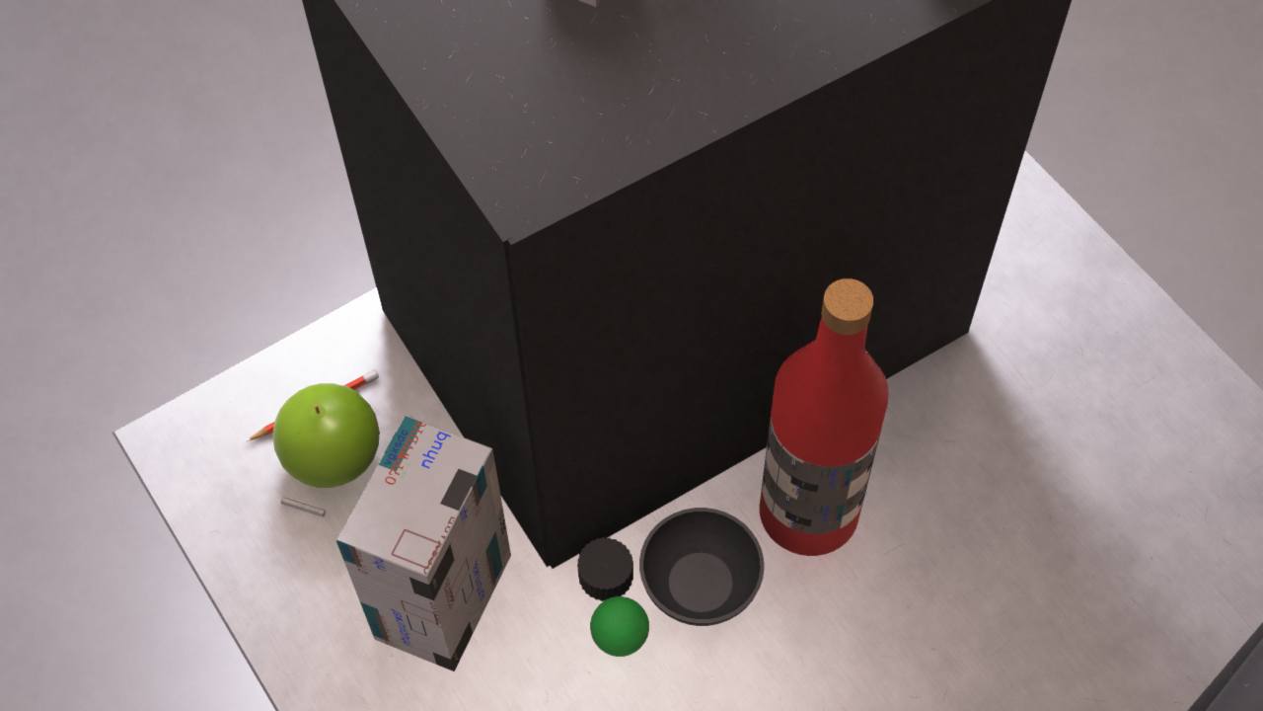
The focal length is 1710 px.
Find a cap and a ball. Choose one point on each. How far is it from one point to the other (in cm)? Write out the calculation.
Cap: pixel (605, 569), depth ≈ 125.3 cm
Ball: pixel (620, 626), depth ≈ 121.1 cm
Gap in the image plane ≈ 3.7 cm
Depth gap = 125.3 − 121.1 = 4.2 cm
Straight-line distance = √(gap in the image plane² + depth gap²) = √(3.7² + 4.2²) = 5.6 cm
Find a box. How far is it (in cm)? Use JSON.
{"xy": [427, 542], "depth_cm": 109.7}
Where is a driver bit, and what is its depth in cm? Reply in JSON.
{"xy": [303, 507], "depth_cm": 130.1}
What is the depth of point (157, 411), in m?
1.349
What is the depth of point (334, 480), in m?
1.275
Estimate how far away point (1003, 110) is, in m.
1.103
